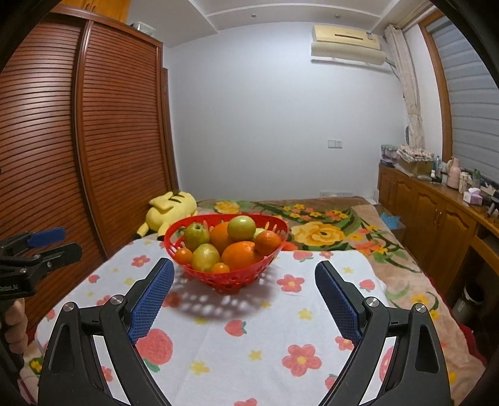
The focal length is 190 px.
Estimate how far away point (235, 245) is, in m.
0.35
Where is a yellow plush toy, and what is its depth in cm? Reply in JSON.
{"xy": [170, 207], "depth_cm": 111.1}
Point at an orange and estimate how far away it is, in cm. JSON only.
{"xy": [238, 255], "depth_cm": 33.1}
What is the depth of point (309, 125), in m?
1.91
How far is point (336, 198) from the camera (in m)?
1.44
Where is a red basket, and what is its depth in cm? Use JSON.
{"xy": [227, 284], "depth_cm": 31.1}
